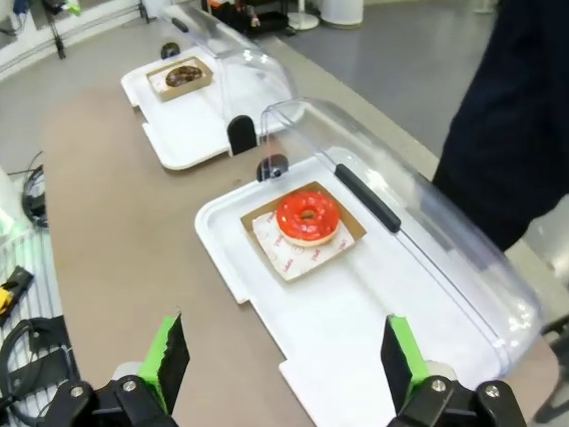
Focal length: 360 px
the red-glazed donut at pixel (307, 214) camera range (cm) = 54
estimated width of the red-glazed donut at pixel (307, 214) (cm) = 9
